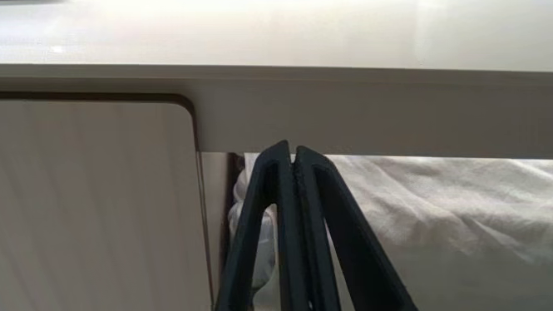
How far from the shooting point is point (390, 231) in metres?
0.79

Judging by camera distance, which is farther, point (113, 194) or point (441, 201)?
point (441, 201)

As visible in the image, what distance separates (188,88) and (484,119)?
0.910ft

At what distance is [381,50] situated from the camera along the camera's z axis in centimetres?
50.8

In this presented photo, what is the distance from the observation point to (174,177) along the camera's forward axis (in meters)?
0.55

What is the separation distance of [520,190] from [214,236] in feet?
1.53

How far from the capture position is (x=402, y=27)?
545mm

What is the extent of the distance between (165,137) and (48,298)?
0.34m

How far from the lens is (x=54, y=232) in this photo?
612 millimetres

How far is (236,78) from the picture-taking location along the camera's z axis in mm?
488

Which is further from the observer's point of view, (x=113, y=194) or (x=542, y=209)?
(x=542, y=209)

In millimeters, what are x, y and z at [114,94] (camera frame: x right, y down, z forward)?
(-152, -57, 502)

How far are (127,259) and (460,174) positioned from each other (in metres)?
0.50

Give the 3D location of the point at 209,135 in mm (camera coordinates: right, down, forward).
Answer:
(-67, -20, 535)

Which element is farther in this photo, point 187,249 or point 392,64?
point 187,249

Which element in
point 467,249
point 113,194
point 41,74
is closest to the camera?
point 41,74

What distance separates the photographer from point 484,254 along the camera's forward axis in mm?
798

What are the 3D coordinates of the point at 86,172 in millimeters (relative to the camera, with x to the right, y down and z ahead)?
(-198, 18, 551)

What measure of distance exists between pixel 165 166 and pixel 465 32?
32.2cm

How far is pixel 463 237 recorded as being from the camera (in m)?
0.80

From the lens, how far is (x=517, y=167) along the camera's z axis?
830 millimetres

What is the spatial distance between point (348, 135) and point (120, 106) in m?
0.22

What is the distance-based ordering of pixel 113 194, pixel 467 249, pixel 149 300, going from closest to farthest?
pixel 113 194, pixel 149 300, pixel 467 249
